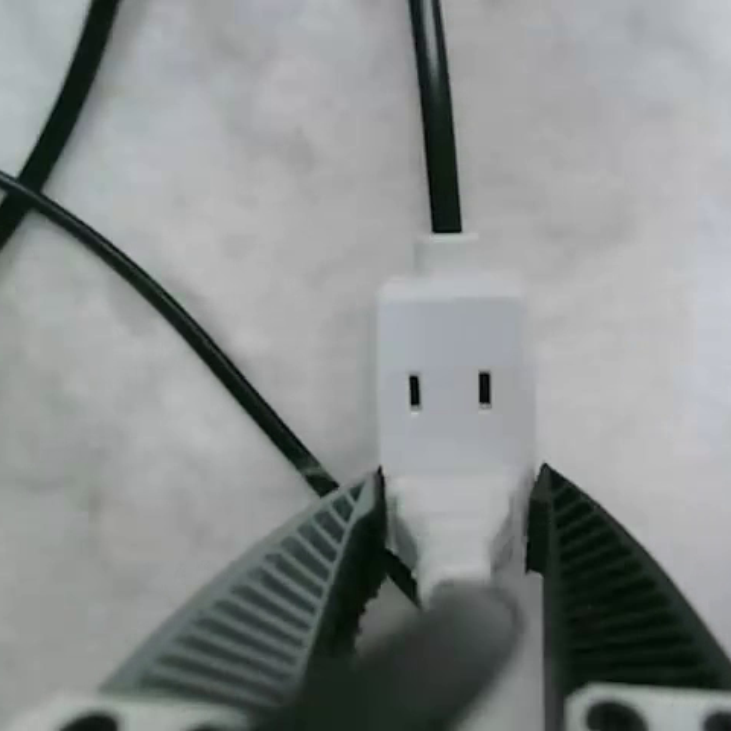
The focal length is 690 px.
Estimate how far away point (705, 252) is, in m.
0.133
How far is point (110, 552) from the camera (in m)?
0.153
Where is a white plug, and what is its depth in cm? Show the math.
Location: (454, 376)
Opposite edges: (380, 419), (533, 413)
Size in pixels = sqrt((533 - 380)^2 + (419 - 413)^2) = 153 px
True size: about 2.7 cm
Depth = focal length * true size / size in pixels = 690 * 2.7 / 153 = 12.2 cm
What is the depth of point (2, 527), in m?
0.154
